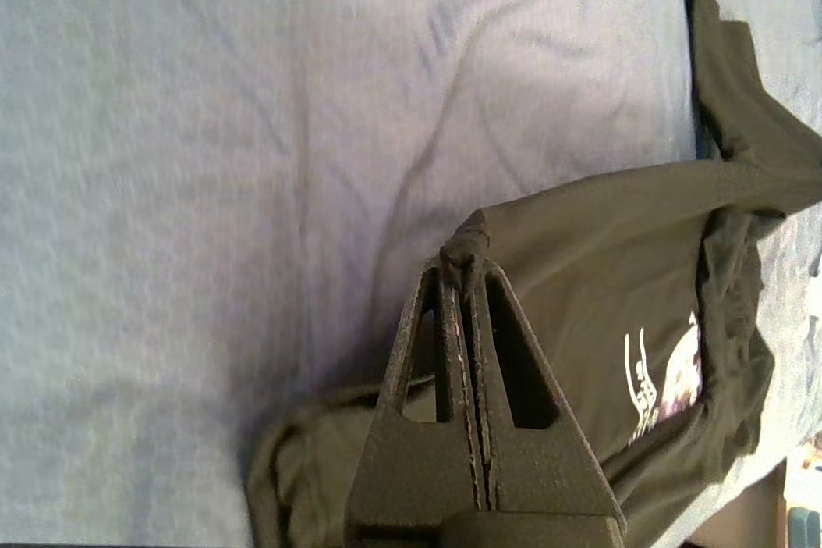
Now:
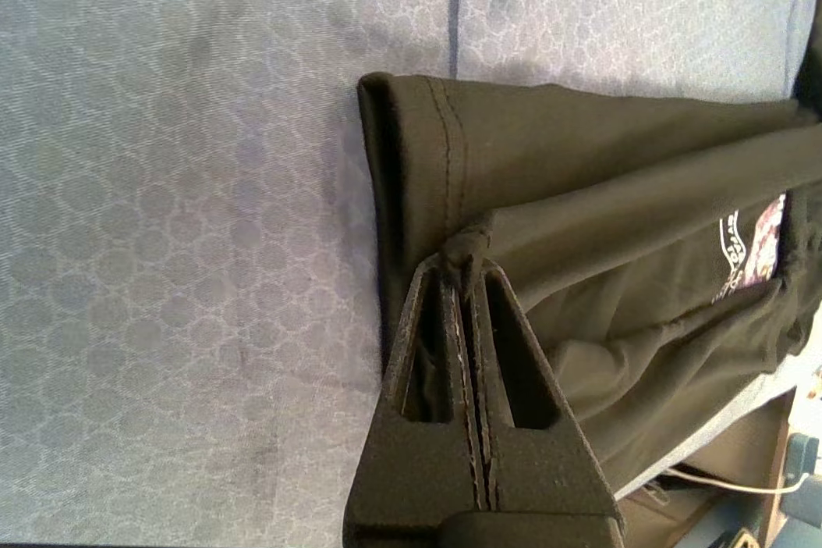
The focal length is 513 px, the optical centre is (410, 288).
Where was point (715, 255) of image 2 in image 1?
[623, 407]
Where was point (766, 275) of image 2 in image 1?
[689, 400]
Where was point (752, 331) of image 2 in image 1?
[684, 455]
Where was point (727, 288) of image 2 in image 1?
[644, 426]
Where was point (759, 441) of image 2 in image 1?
[758, 517]
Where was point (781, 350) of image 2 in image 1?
[727, 458]
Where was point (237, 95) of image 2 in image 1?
[135, 444]
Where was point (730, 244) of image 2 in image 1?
[639, 391]
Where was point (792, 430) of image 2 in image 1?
[790, 504]
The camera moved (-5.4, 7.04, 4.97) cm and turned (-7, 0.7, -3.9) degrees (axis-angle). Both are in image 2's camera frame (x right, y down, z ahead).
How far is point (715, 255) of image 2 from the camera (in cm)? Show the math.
Same point in image 1: (623, 407)
Lens distortion: small
Corrected for the turn = (623, 407) rotated by (7, -0.7, 3.9) degrees = (605, 356)
Parallax in x = 605 - 715 = -110 px
Pixels from centre = 605 - 410 = 195 px
Depth = (focal length × move right - pixels from centre × move ahead) / parallax = (513 × (-5.4) - 195 × 4.97) / (-110) = (-2770.2 - 969.15) / (-110) = -3739.35 / (-110) = 34.0 cm
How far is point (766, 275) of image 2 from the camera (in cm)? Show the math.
Same point in image 1: (689, 400)
Lens distortion: small
Corrected for the turn = (689, 400) rotated by (7, -0.7, 3.9) degrees = (669, 353)
Parallax in x = 669 - 766 = -97 px
Pixels from centre = 669 - 410 = 259 px
Depth = (focal length × move right - pixels from centre × move ahead) / parallax = (513 × (-5.4) - 259 × 4.97) / (-97) = (-2770.2 - 1287.23) / (-97) = -4057.43 / (-97) = 41.8 cm
